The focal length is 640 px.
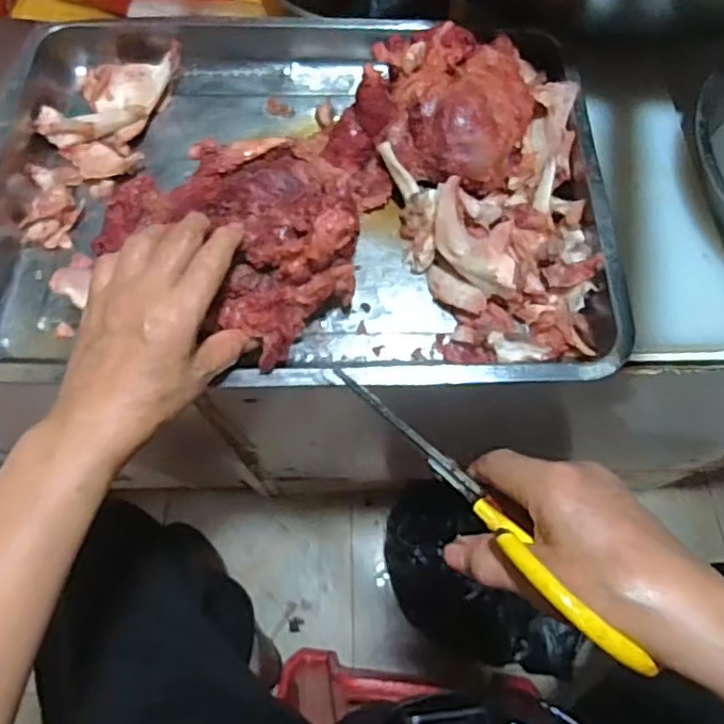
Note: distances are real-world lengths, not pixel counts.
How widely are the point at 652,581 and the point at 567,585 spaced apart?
0.120 ft

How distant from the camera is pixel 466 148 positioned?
0.482 metres

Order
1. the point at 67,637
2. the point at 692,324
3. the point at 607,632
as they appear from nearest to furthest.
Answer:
the point at 607,632 → the point at 692,324 → the point at 67,637

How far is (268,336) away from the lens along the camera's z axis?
16.72 inches

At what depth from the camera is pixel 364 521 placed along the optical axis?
3.734ft

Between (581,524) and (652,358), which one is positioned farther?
(652,358)

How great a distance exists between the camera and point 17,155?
53.8cm

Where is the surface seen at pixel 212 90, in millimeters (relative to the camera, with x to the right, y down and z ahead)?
(-144, -267, 585)

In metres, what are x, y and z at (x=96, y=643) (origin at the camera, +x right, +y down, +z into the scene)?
(-0.209, 0.212, 0.570)

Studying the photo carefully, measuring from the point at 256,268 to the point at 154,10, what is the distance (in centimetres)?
47.3

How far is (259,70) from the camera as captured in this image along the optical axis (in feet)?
1.925

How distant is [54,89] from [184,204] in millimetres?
218

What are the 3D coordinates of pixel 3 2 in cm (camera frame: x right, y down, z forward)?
(-48.3, -48.8, 79.5)

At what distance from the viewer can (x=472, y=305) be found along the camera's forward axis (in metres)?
0.479

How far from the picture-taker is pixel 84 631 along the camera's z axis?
577mm

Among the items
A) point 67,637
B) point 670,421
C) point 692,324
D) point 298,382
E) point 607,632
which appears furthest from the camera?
point 670,421

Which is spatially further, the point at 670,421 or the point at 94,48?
the point at 670,421

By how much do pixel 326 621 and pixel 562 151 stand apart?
33.22 inches

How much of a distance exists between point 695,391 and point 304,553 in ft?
2.247

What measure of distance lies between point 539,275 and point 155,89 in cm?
38.1

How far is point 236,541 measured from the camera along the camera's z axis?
1.126 metres

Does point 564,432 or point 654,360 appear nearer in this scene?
point 654,360

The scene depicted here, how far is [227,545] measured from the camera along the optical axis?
3.688ft
